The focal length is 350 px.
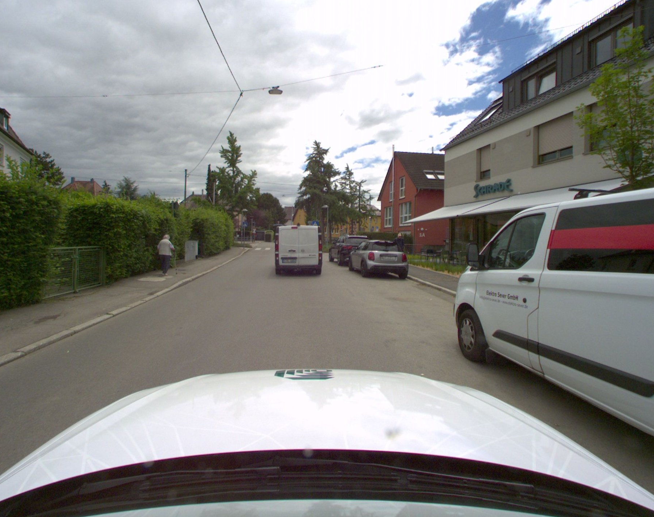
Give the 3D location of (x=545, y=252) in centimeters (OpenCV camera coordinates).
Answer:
(205, -7, 353)

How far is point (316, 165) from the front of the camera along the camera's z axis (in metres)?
34.7

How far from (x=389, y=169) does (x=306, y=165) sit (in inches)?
398

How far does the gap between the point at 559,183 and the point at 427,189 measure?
705 inches

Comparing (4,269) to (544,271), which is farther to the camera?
(4,269)

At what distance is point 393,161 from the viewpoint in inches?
1428

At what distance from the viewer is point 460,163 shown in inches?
821

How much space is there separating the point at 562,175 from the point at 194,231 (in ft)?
63.2

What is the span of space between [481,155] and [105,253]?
18.3m

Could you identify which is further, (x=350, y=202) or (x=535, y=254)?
(x=350, y=202)

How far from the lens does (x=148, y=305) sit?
793cm

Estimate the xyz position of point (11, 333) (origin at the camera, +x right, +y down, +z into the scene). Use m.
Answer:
(-5.02, 1.17, 5.27)

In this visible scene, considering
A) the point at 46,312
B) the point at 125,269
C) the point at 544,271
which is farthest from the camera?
the point at 125,269

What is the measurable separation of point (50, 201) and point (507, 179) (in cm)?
1779

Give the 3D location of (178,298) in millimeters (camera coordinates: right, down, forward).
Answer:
(-3810, 1002, 8725)

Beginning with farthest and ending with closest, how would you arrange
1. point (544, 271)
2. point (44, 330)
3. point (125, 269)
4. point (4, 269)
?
point (125, 269), point (4, 269), point (44, 330), point (544, 271)

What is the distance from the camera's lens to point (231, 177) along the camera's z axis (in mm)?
40714

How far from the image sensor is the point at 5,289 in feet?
20.6

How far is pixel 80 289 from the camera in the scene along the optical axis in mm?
9019

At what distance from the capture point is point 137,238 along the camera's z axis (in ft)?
38.5

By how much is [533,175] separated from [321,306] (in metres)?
12.8

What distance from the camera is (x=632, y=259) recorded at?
109 inches

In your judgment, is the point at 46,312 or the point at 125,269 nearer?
the point at 46,312
